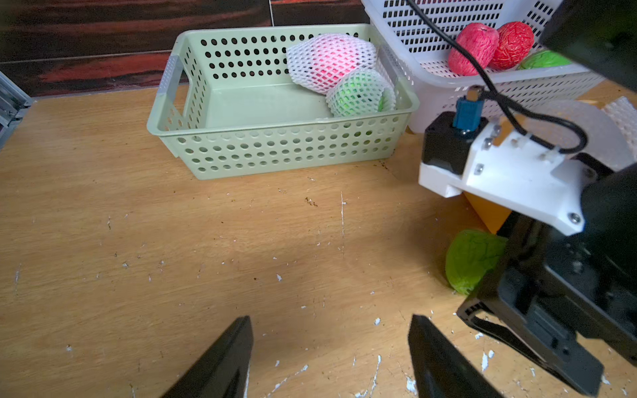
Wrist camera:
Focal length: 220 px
Find: distance between gripper tips and the netted red apple seen at <331, 62>. (Unit: millimeters) -> 323 millimeters
Find the left/right offset of the netted green apple seen at <358, 93> relative to the tips of the gripper. (Unit: millimeters) -> right: 41 millimeters
If the gripper moves 500 millimeters in the direction it points, is it still short of the netted green apple seen at <358, 93>, or not? Yes or no? -> no
Say the move that gets the fingers lined up with the green basket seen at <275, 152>. (Unit: millimeters) -> left: 61 millimeters, up: 16 millimeters
tcp to the green basket along the approach axis, how far
(Unit: millimeters) -> 205 millimeters
vertical offset of the netted green apple seen at <358, 93> from the tool axis in the end effector's frame? (Unit: millimeters) -> up: 75 millimeters
